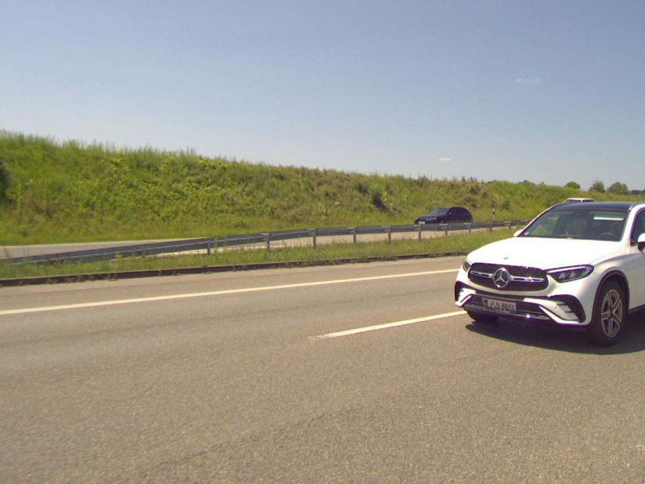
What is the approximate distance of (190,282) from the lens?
36.6ft

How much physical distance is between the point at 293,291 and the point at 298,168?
29.6 metres

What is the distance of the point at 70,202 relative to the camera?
25859mm

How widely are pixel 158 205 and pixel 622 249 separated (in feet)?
83.8

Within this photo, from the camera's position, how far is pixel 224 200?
3139cm

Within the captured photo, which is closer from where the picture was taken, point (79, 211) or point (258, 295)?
point (258, 295)

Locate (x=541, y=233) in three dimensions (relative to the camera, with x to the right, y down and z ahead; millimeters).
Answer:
(3300, -126, 7925)

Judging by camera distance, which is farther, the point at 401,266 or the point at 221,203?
the point at 221,203

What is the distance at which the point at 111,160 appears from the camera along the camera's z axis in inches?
1178

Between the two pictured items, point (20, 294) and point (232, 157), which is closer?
point (20, 294)

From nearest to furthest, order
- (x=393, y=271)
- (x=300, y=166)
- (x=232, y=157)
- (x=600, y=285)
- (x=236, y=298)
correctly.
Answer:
(x=600, y=285) < (x=236, y=298) < (x=393, y=271) < (x=232, y=157) < (x=300, y=166)

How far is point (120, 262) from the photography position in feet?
41.9

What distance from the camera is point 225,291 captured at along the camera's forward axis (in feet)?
33.0

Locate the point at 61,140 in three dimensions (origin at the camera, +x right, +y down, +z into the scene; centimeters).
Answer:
(-1402, -529, 2990)

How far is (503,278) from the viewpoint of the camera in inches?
264

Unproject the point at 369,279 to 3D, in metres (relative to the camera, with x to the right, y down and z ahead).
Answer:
(1.03, 0.78, 11.65)

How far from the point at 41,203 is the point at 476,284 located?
22955 mm

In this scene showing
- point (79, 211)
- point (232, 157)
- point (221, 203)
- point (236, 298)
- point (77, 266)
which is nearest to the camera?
point (236, 298)

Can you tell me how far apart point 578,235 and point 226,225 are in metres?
23.9

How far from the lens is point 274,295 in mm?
9684

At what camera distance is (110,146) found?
3112 centimetres

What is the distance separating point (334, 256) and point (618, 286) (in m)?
10.2

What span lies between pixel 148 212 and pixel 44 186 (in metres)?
4.68
